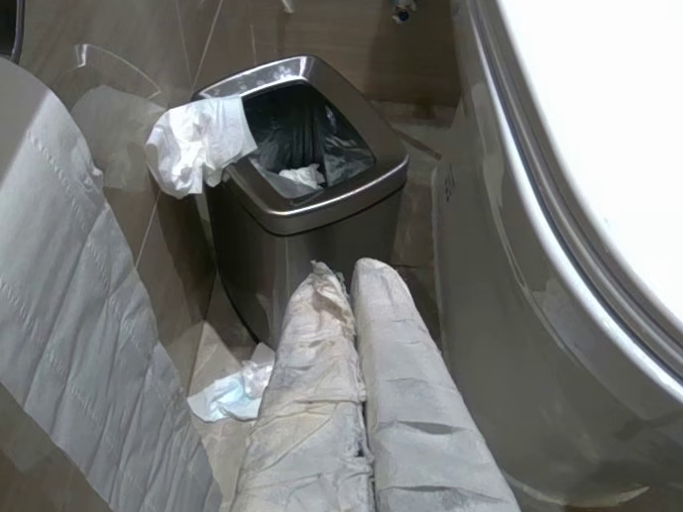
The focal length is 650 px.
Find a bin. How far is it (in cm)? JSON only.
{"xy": [287, 223], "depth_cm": 60.6}
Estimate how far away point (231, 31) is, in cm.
87.3
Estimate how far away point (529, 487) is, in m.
0.745
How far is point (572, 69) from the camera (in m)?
0.445
